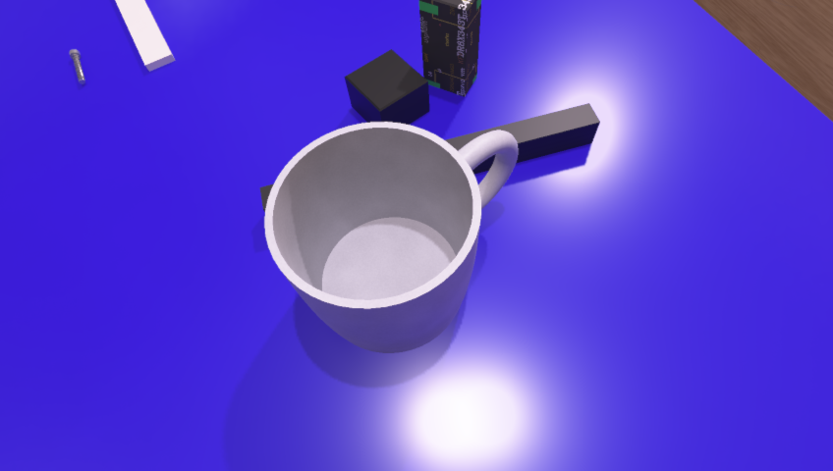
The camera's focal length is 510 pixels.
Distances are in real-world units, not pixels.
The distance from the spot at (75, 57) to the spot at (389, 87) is 22.4 centimetres.
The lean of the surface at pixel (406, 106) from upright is 0 deg.
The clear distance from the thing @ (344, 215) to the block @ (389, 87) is 5.0 centimetres.
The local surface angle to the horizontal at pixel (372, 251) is 0 deg.
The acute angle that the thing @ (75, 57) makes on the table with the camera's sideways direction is 63 deg.
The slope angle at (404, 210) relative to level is 83 deg.
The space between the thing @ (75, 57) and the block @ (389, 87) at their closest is 17.8 centimetres.
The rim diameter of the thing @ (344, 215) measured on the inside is 7.5 centimetres.
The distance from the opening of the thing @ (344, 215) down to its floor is 6.6 centimetres.
